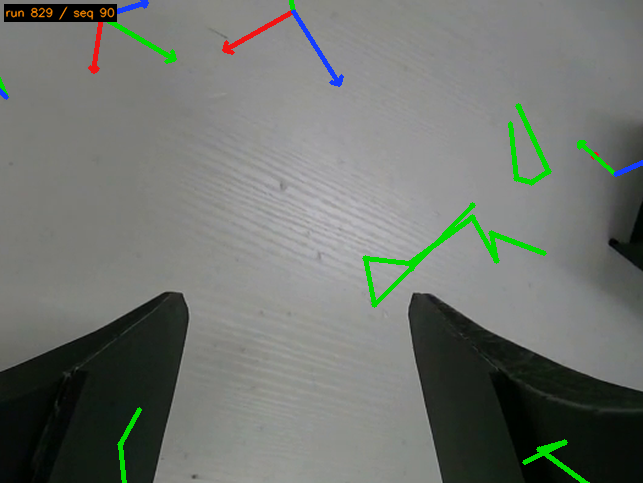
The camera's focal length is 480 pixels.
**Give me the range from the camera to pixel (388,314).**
10.4 in

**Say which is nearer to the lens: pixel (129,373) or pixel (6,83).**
pixel (129,373)

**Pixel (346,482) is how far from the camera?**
9.8 in

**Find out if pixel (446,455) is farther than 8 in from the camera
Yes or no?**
no

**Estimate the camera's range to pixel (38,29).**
8.2 in

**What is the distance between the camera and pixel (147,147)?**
8.8 in

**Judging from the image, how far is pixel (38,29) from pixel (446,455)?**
9.1 in

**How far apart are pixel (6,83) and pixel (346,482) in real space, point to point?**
9.8 in

